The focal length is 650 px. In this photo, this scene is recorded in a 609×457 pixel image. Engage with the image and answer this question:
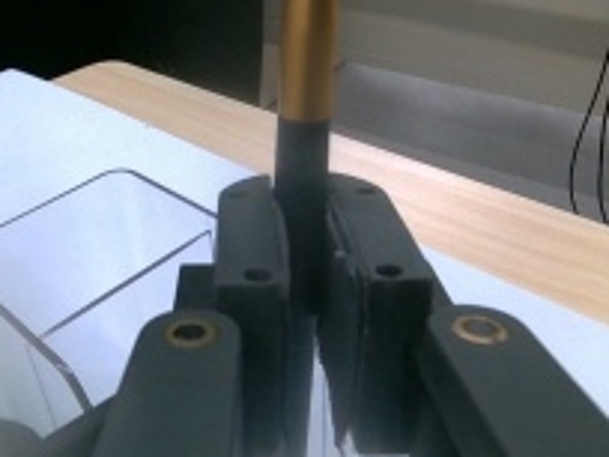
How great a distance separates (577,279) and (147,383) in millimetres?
318

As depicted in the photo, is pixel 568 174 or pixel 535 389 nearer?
pixel 535 389

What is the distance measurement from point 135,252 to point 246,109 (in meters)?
0.317

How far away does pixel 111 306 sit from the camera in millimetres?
162

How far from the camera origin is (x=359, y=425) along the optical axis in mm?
85

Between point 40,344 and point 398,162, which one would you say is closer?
point 40,344

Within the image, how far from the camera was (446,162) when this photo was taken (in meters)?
1.659

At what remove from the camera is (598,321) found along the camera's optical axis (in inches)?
11.32

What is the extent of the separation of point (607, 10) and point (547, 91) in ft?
0.652

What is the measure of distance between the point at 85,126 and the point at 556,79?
1.163 metres

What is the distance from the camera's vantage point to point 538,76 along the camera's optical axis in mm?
1382

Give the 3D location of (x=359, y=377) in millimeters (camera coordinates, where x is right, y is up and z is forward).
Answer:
(7, -18, 82)

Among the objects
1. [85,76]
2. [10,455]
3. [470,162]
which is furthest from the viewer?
[470,162]

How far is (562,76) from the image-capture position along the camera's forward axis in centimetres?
135.3

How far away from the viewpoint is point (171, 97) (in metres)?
0.532

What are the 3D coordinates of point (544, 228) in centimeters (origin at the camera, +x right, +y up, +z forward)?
(13.2, 0.1, 37.5)

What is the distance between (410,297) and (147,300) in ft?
0.359

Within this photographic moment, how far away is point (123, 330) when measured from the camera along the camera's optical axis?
0.550 feet

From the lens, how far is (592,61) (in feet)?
4.289

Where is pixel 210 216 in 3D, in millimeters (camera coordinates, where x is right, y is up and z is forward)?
(-27, 3, 180)

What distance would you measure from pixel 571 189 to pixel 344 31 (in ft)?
2.091

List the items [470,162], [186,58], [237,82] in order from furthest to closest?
[470,162] > [237,82] > [186,58]
